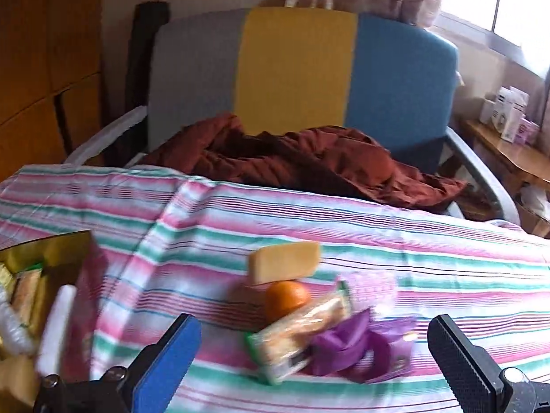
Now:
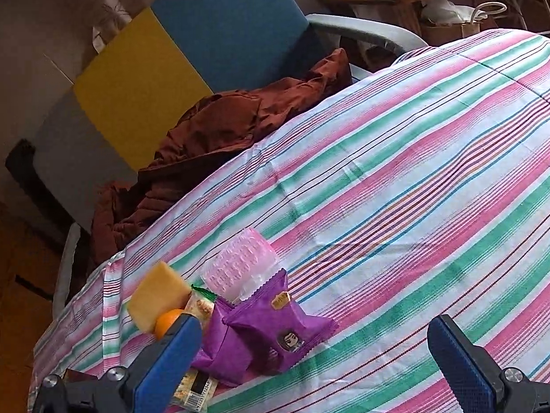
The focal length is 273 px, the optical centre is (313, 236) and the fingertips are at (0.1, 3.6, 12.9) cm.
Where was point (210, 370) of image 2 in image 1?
[330, 354]
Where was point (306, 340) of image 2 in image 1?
[402, 369]
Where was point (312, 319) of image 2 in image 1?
[411, 358]
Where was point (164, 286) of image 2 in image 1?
[306, 262]
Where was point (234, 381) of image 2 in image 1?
[323, 371]
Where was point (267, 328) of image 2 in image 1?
[395, 348]
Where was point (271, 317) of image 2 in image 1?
[399, 343]
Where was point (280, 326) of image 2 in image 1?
[402, 352]
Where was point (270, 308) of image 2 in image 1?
[401, 337]
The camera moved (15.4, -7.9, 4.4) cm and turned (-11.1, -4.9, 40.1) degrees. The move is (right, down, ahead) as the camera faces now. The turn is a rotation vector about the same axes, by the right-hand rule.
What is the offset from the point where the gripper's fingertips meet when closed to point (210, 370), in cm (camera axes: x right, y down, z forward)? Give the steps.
Match in image 1: (330, 354)
Lens distortion: too large to triangulate
Depth ~ 17.2 cm
Right of the camera ~ -7.6 cm
Down from the camera ~ 9.8 cm
Offset = (right, down, depth) - fingertips = (-7.6, 9.8, 17.2) - (0.1, 3.6, 12.9) = (-7.7, 6.2, 4.3) cm
Between the fingers? no
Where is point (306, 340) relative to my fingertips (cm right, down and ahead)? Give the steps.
Match in image 1: (402, 369)
Lens distortion: too large to triangulate
Depth ~ 18.3 cm
Right of the camera ~ -0.5 cm
Down from the camera ~ 7.3 cm
Offset = (right, down, depth) - fingertips = (-0.5, 7.3, 18.3) - (0.1, 3.6, 12.9) = (-0.6, 3.7, 5.4) cm
Between the fingers? no
